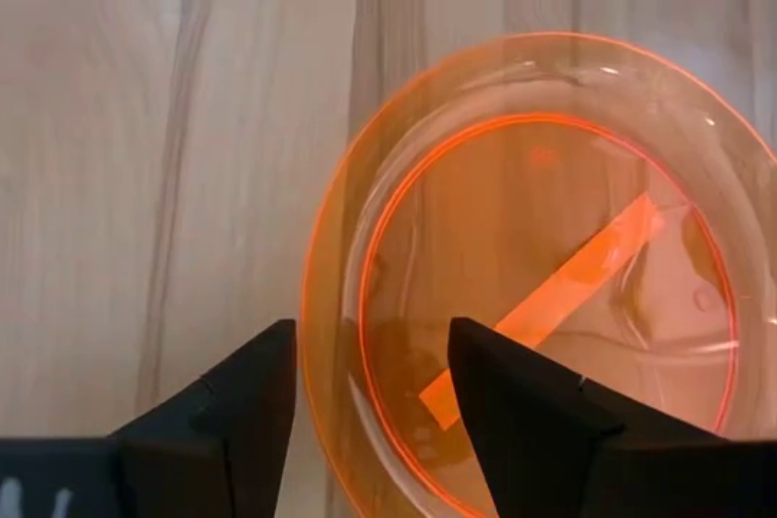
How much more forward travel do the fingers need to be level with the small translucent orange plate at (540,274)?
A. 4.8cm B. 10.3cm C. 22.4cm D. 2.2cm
D. 2.2cm
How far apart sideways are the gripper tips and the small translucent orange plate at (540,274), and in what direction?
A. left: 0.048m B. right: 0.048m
B. right: 0.048m
